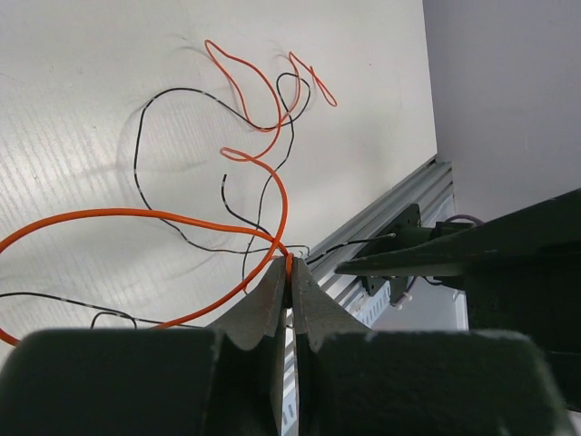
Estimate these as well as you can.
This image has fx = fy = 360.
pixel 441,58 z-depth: 69.0 cm
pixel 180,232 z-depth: 28.1 cm
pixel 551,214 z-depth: 14.8 cm
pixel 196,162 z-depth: 28.9 cm
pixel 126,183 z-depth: 24.8 cm
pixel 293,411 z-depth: 6.4 cm
